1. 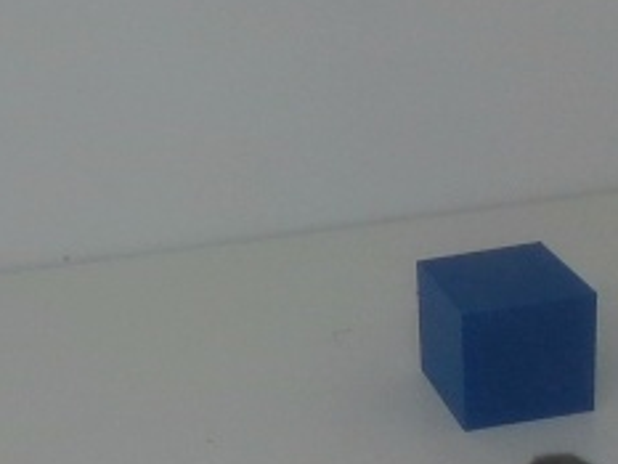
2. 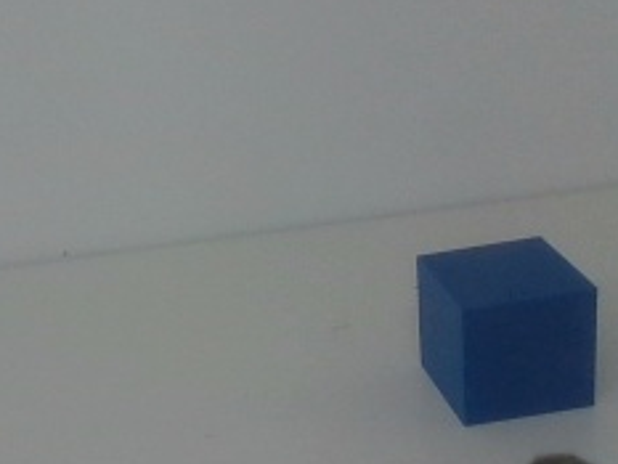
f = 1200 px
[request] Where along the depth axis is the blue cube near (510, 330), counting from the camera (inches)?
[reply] 17 inches
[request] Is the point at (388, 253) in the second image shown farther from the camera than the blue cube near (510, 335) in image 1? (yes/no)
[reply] yes
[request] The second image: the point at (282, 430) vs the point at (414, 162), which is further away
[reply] the point at (414, 162)
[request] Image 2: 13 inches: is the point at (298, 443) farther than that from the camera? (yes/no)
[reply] yes
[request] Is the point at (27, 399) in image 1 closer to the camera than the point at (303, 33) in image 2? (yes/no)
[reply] yes
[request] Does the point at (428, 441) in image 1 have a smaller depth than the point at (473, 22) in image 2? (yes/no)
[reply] yes
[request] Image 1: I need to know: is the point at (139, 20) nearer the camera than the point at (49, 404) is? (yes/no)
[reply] no
